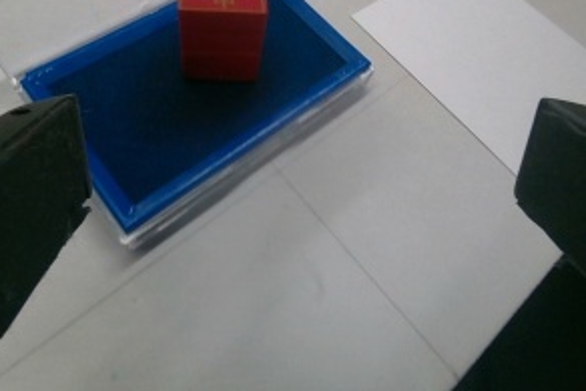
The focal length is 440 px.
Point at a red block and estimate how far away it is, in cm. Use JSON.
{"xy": [221, 15], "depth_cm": 17.3}
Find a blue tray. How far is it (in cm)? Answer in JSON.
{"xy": [173, 127], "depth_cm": 18.0}
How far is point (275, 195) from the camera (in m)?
0.19
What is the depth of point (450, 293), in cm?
17.6
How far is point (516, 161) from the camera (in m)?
0.21
